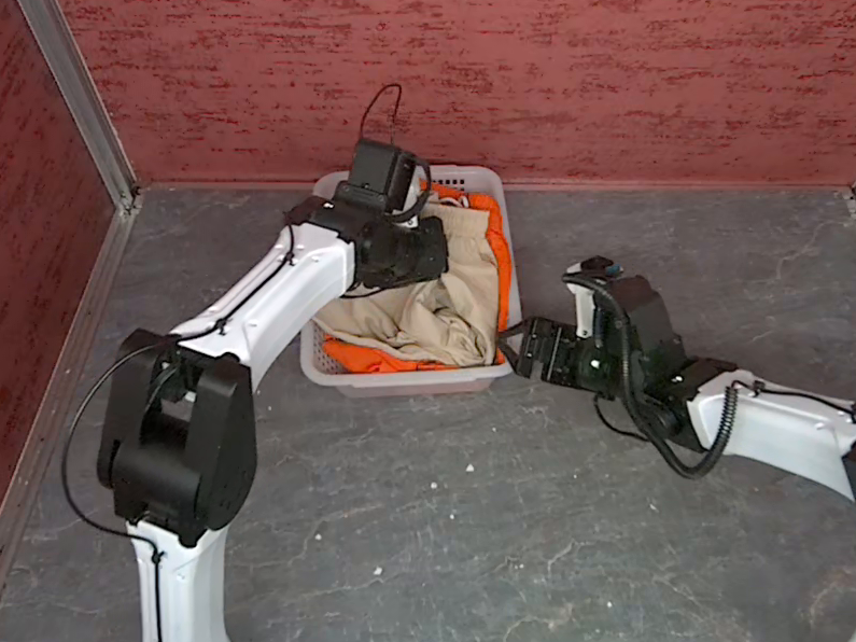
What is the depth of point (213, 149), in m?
1.224
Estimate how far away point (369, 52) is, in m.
1.076
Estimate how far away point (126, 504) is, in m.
0.549
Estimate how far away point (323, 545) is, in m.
0.880
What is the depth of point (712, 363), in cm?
71.4
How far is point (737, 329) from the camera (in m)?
1.079
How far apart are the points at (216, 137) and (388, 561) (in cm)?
69.3
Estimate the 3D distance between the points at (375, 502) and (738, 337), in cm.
53.4
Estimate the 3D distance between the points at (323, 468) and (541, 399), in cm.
28.5
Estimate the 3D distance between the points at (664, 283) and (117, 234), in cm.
85.2
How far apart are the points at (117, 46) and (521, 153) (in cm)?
59.9
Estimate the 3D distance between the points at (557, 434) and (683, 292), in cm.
29.9
